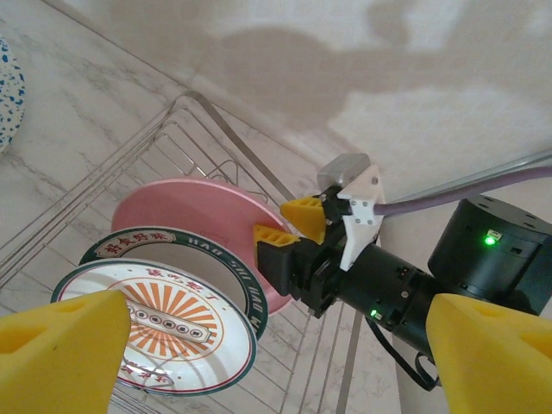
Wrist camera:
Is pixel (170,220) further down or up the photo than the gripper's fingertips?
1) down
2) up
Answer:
2)
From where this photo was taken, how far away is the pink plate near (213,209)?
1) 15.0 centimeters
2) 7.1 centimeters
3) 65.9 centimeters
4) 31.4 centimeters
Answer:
4)
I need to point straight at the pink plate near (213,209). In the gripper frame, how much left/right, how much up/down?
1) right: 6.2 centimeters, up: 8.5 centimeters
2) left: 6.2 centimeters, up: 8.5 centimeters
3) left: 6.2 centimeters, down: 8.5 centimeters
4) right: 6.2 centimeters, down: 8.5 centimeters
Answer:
3)
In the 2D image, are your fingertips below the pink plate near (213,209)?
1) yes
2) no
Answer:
1)
